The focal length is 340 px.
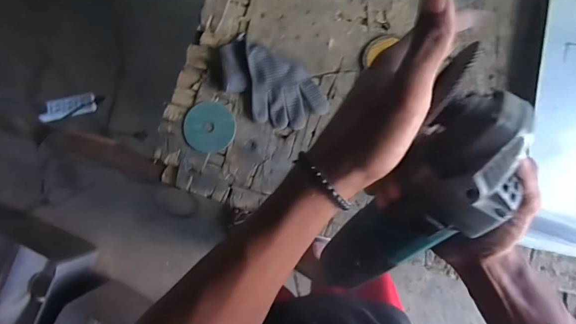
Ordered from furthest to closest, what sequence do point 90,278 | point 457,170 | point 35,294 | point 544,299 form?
point 35,294 > point 90,278 > point 544,299 > point 457,170

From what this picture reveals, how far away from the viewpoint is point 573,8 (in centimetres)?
58.7

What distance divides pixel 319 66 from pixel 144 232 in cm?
122.2

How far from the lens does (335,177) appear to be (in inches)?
8.67

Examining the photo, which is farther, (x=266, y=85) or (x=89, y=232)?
(x=89, y=232)

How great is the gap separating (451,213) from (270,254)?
0.444ft

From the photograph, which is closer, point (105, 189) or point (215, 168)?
point (215, 168)

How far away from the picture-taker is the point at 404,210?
285 mm

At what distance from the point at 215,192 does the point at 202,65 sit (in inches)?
9.02

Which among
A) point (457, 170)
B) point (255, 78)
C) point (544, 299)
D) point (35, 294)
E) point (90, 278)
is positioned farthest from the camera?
point (35, 294)

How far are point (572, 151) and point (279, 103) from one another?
453 millimetres

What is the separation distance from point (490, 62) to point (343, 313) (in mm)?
461

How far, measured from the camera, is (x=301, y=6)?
59.6cm

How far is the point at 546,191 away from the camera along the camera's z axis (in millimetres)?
574

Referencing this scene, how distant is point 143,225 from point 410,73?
1.493m

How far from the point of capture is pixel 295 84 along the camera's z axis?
1.873 feet

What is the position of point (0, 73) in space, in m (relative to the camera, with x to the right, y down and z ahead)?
(-1.240, -0.381, 1.317)

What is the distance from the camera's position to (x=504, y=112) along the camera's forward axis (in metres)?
0.227

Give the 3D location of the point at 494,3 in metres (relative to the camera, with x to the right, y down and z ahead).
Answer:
(0.339, -0.265, 0.599)

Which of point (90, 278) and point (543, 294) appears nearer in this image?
point (543, 294)

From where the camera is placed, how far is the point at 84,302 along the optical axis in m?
1.218

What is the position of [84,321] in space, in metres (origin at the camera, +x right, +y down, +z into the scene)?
(-0.785, 0.611, 1.225)

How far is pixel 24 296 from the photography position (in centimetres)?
143.3
